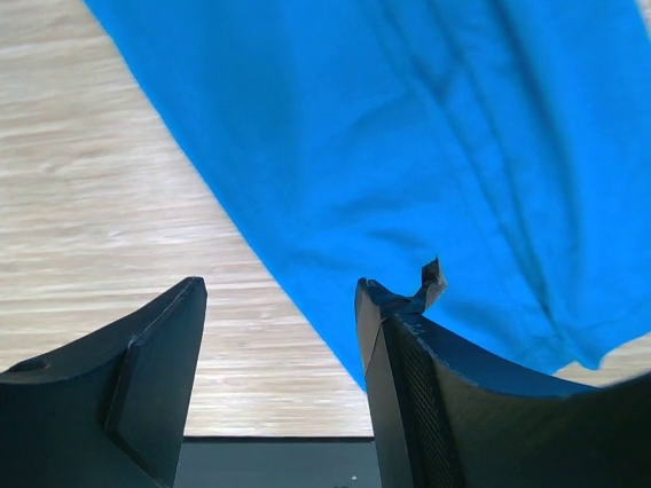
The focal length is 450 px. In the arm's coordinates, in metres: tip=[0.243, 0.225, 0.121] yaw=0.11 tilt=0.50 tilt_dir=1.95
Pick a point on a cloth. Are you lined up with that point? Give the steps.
Cloth: pixel (379, 117)
Spot straight below the gripper: (308, 196)
Gap right in the picture ≈ 0.035 m
Gap up in the picture ≈ 0.043 m
Picture right, in the arm's axes = (cos(yaw), sin(yaw)) = (cos(0.11), sin(0.11)) = (0.994, 0.110)
Picture up, in the arm's axes = (-sin(yaw), cos(yaw)) = (-0.110, 0.994)
Move = gap right × picture right + gap up × picture up = 0.035 × (0.994, 0.110) + 0.043 × (-0.110, 0.994) = (0.030, 0.047) m
Target = tip + move = (0.243, 0.225) + (0.030, 0.047) = (0.273, 0.272) m
Distance to move = √(0.030² + 0.047²) = 0.056 m
Lined up (within 0.02 m)? 0.056 ≥ 0.02, so no
